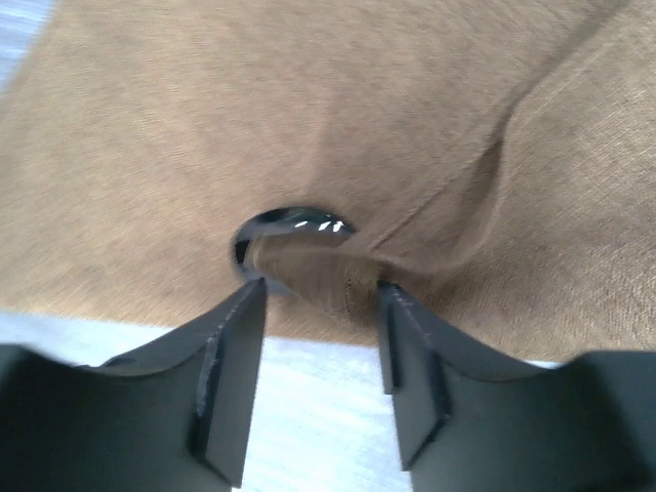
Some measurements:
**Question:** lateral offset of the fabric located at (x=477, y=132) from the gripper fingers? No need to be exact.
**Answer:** 6 cm to the right.

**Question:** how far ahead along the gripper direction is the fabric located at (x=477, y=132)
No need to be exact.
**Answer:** About 5 cm along the axis.

